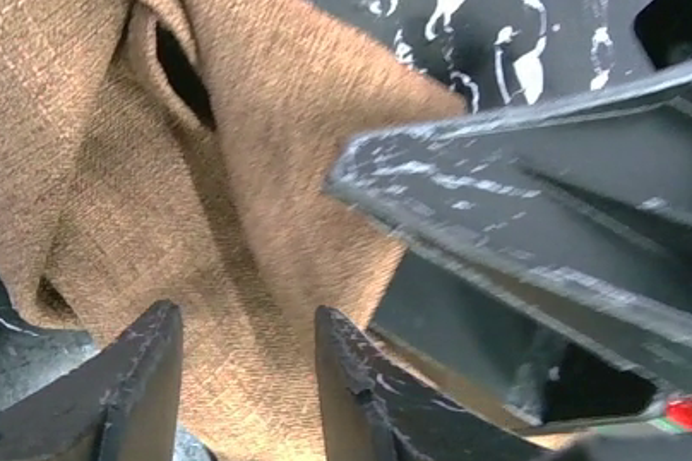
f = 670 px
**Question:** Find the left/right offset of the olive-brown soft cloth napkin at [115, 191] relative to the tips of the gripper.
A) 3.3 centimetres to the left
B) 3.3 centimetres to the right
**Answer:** A)

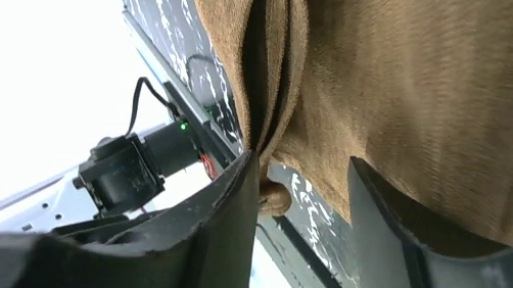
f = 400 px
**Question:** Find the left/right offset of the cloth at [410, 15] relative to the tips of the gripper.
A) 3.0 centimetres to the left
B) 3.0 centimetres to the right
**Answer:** B)

